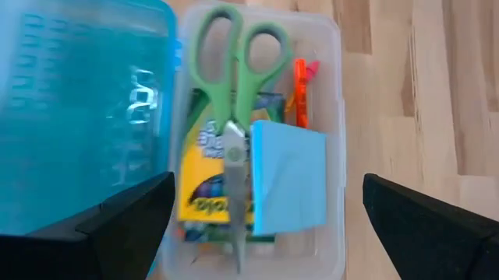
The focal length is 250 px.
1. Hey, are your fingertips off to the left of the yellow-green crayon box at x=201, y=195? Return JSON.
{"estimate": false}
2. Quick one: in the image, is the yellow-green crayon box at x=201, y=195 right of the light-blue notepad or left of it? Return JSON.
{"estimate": "left"}
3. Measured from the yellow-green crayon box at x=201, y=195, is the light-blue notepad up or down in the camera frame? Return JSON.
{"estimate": "up"}
